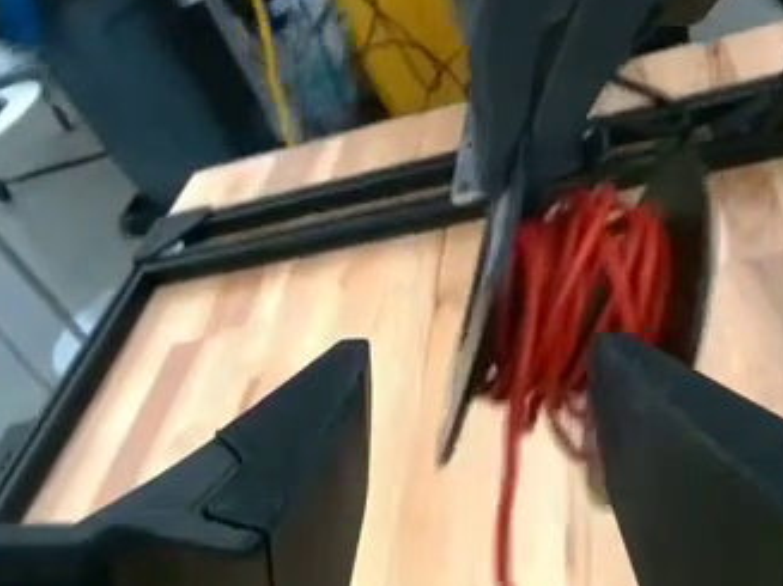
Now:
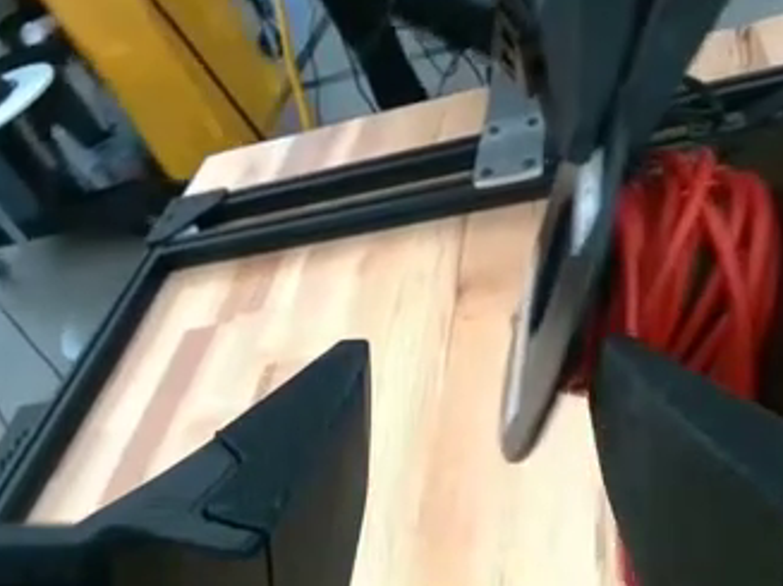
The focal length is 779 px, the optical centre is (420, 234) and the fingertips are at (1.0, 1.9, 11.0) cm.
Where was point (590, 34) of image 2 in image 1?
[496, 87]
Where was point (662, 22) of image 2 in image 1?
[562, 73]
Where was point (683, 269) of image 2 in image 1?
[582, 295]
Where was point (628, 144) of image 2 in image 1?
[525, 186]
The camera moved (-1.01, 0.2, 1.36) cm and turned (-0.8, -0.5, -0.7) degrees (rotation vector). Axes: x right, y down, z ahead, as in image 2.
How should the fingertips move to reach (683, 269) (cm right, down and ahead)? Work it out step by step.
Match in image 1: (582, 295)
Lens distortion: small
Corrected for the turn = (582, 295) rotated by (0.8, 0.5, 0.7) degrees = (588, 286)
Disparity in x = 588 - 683 = -95 px
Pixels from centre = 588 - 420 = 168 px
Depth = (focal length · move right - pixels from centre · move ahead) / disparity = (779 · (-1.01) - 168 · 1.36) / (-95) = (-786.79 - 228.48) / (-95) = -1015.27 / (-95) = 10.7 cm
Right of the camera = (x - centre x) · depth / focal length = (683 - 420) · 10.7 / 779 = 3.6 cm
Down from the camera = (y - centre y) · depth / focal length = (269 - 234) · 10.7 / 779 = 0.5 cm
From the fingertips = (right, down, depth) - fingertips = (3.6, 0.5, 10.7) - (1.0, 1.9, 11.0) = (2.6, -1.4, -0.3) cm
Between the fingers? maybe
